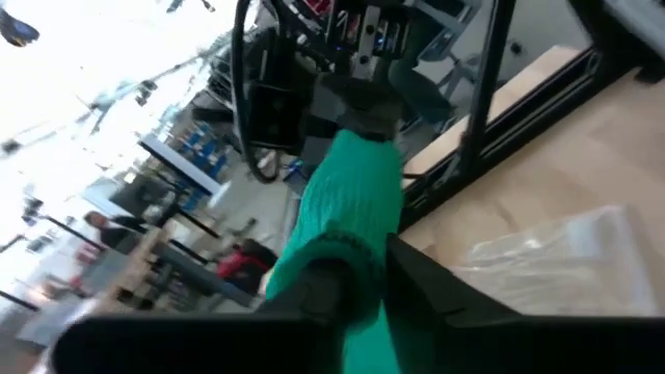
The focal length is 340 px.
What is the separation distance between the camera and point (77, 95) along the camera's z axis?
12.067 feet

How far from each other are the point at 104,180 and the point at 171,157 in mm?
917

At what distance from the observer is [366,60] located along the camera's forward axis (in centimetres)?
23.6

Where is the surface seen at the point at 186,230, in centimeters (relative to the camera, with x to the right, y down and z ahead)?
(-183.1, 49.6, 414.0)

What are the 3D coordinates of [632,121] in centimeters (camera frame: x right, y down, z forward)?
(32.1, -7.4, 35.9)

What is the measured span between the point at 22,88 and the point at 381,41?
14.136ft

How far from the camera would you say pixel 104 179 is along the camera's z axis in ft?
12.079

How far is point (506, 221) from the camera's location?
0.399 meters

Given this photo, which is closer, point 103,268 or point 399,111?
point 399,111

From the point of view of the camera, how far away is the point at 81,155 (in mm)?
3606

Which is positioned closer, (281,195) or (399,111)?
(399,111)

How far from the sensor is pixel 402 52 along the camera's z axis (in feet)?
0.780

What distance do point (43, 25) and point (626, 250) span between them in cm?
437.3

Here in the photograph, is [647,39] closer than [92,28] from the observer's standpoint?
Yes

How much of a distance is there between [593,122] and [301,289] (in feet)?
1.536

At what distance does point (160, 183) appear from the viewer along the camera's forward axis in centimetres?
397.0

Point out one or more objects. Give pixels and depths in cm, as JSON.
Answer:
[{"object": "bandage", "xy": [348, 208], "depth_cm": 9.9}]

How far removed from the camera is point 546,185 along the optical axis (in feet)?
1.278
